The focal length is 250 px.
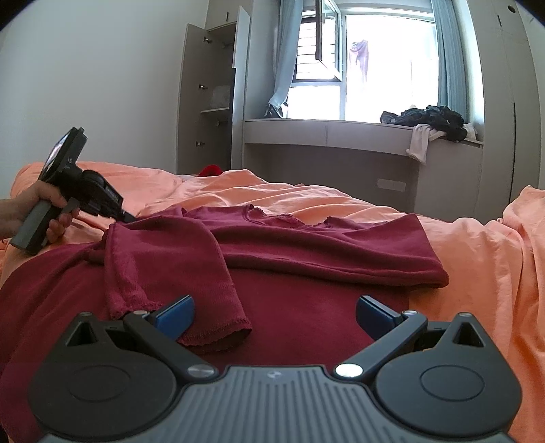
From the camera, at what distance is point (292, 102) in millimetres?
2382

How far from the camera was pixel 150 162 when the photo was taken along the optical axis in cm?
186.2

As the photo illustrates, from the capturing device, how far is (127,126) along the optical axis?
1582 mm

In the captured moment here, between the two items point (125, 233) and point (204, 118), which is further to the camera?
point (204, 118)

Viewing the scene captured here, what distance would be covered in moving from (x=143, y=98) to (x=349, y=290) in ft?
7.07

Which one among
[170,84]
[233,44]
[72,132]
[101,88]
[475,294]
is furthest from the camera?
[233,44]

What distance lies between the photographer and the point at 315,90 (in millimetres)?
2269

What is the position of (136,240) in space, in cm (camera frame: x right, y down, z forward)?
(-14.4, 0.2, 23.3)

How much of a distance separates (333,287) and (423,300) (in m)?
0.11

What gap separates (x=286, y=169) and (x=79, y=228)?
2272 millimetres

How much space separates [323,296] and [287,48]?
260.9 cm

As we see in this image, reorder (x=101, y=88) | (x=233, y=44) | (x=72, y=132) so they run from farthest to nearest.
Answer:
(x=233, y=44) → (x=101, y=88) → (x=72, y=132)

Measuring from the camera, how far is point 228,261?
21.5 centimetres

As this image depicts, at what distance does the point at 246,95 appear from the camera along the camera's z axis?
1896mm

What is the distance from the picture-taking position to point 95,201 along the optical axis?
0.32m

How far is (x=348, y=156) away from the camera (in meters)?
2.19

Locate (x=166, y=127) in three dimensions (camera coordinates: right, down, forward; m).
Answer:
(-0.950, -0.953, 1.896)

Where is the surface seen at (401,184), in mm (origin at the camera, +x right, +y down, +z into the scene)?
(1139, -483, 2051)

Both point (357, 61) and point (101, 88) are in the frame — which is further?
point (357, 61)

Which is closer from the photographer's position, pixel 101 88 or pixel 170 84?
pixel 101 88

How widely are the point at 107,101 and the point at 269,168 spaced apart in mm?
1653

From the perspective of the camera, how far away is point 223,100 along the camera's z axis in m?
2.15

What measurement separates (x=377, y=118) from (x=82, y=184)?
2491 mm
